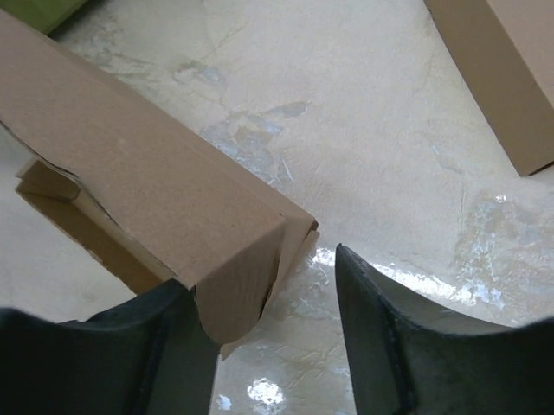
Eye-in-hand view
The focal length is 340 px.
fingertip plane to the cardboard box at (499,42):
16 centimetres
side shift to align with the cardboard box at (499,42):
right by 15 centimetres
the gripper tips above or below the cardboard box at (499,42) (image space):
below
